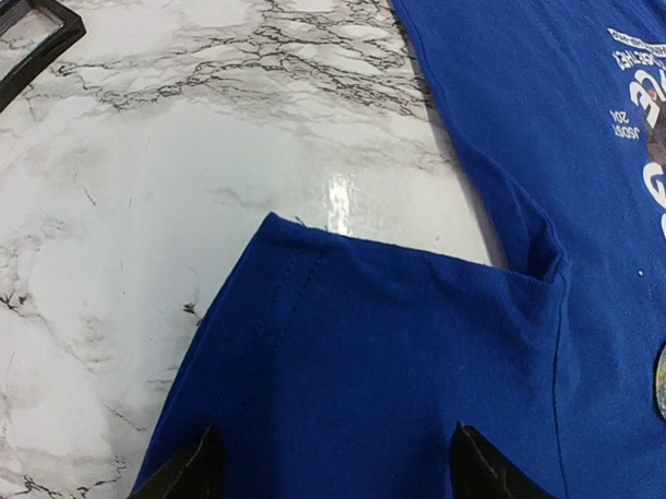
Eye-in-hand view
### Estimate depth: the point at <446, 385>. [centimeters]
approximately 11 cm

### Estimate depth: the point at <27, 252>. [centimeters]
approximately 10 cm

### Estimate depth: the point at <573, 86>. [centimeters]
approximately 15 cm

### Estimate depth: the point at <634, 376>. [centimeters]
approximately 11 cm

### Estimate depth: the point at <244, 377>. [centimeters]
approximately 10 cm

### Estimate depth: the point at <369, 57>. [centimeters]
approximately 14 cm

